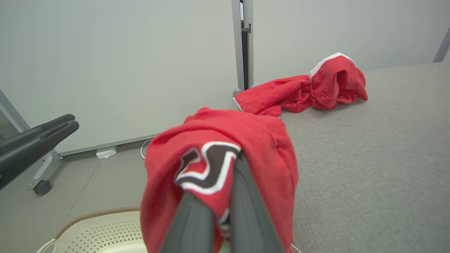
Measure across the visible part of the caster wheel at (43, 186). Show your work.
Real size ≈ 6.8 cm
Opposite edges: (37, 193), (49, 181)
Apparent size = √((49 − 37)² + (193 − 181)²) = 17 px
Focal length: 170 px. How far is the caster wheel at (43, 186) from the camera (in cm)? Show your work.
Depth = focal length × real size ÷ apparent size = 170 × 6.8 ÷ 17 = 68.0 cm
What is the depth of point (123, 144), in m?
0.935
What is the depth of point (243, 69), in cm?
76.3
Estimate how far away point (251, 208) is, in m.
0.057
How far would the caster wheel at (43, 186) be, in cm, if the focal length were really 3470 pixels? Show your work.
Depth = focal length × real size ÷ apparent size = 3470 × 6.8 ÷ 17 = 1388.0 cm
